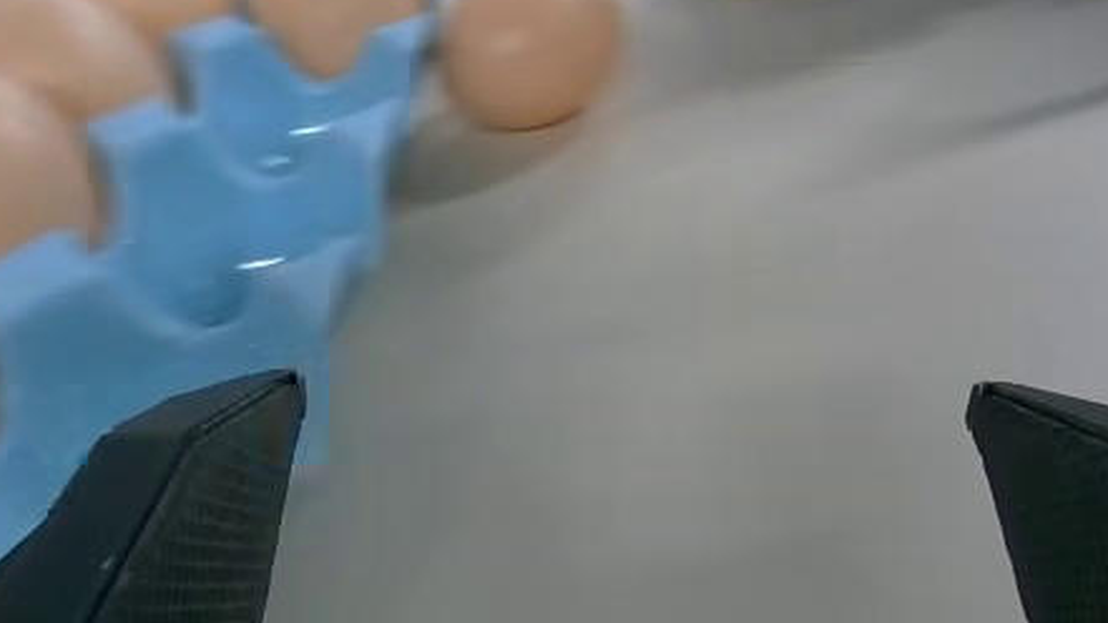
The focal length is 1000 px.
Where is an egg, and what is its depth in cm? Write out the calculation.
Position in the image: (533, 31)
Opposite edges: (440, 42), (621, 42)
Size in the image = 621 - 440 = 181 px
True size ≈ 4.5 cm
Distance from the camera = focal length * true size / size in the image = 1000 * 4.5 / 181 = 24.9 cm
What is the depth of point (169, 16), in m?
0.232
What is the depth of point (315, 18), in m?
0.241
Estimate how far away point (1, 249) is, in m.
0.166
